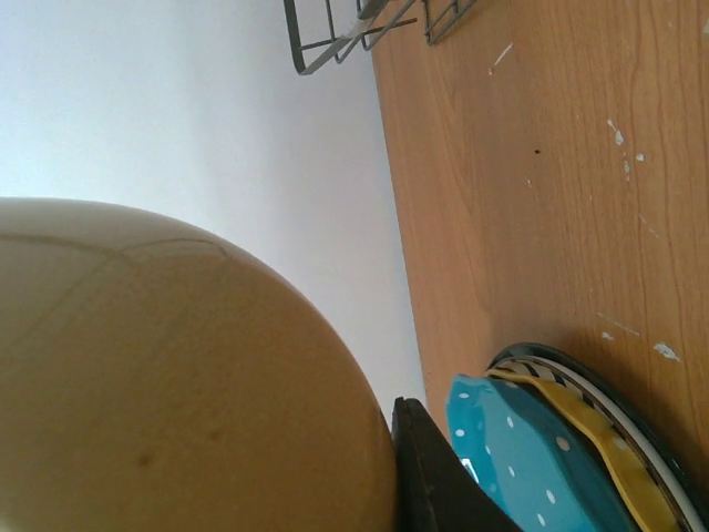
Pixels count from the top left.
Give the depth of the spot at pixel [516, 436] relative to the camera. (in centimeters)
26.8 cm
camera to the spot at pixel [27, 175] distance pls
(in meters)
0.488 m
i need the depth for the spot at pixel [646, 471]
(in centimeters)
20.7 cm
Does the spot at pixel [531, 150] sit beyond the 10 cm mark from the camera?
Yes
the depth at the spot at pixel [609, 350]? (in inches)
10.2 in
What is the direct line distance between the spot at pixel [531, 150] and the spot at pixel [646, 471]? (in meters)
0.201 m
